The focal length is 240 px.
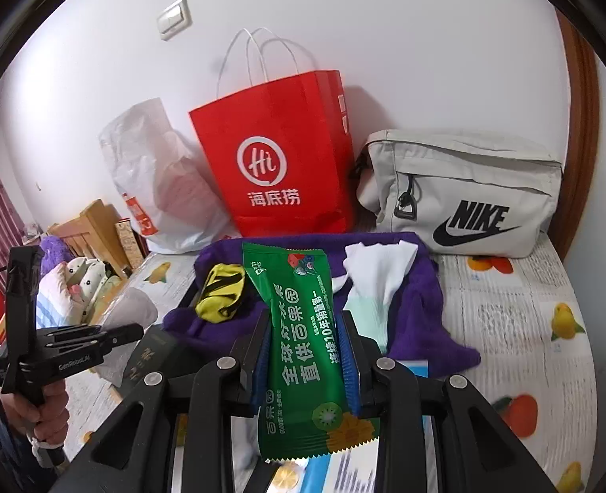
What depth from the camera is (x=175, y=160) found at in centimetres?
40.0

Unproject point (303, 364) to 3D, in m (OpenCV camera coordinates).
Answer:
(0.000, 0.051, 0.097)

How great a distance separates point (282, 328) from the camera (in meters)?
0.110

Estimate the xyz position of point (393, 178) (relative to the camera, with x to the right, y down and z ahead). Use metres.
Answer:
(0.131, -0.099, 0.330)

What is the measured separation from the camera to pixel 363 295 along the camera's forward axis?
0.276 m

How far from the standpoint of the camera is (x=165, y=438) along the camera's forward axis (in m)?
0.045

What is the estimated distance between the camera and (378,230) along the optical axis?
39.5 centimetres

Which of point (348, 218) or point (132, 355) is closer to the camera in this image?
point (132, 355)

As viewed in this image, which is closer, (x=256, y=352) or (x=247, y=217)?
(x=256, y=352)

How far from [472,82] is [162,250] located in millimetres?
718

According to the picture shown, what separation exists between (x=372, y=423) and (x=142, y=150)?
46.8 cm

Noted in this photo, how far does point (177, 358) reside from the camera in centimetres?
23.5

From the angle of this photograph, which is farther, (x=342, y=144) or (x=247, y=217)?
(x=247, y=217)

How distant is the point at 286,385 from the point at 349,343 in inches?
1.25

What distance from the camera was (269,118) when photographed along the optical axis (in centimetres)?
30.9

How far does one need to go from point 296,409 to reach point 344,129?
38.1 centimetres

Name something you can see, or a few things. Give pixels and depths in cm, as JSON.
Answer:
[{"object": "green packet", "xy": [301, 342], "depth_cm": 10.6}]

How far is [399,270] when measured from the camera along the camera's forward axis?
276 millimetres
